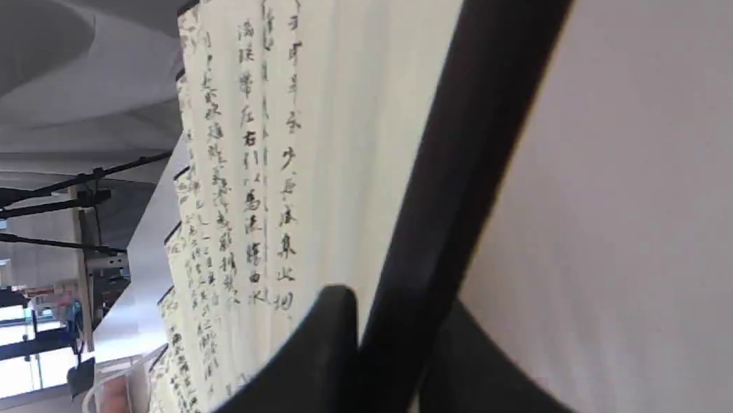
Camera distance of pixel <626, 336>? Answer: Depth: 18.5 cm.
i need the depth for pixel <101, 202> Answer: Around 276.5 cm.
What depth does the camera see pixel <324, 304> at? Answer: Maybe 10.8 cm.
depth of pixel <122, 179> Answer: Its depth is about 277.9 cm.
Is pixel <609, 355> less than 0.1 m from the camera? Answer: No
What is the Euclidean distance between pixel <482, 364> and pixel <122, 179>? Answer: Roughly 289.8 cm.
